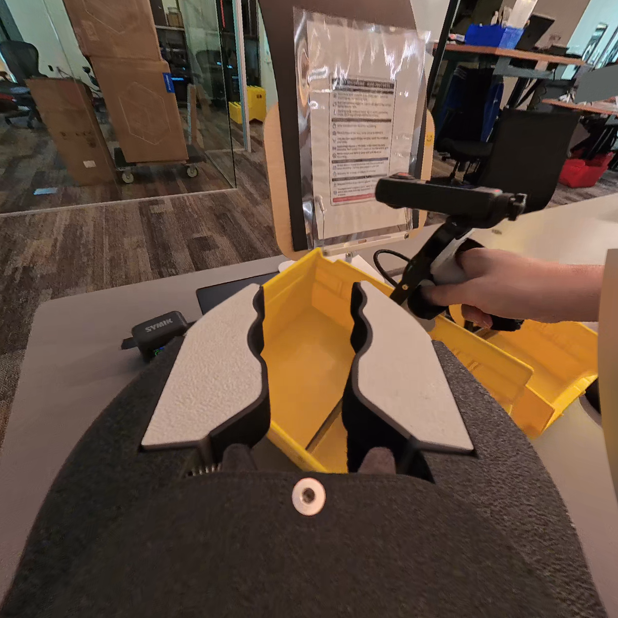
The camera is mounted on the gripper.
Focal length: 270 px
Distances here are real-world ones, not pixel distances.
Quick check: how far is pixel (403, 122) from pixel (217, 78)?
5.26m

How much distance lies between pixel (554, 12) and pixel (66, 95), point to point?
7.51m

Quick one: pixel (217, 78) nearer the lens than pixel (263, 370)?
no

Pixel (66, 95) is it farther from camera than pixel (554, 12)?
no

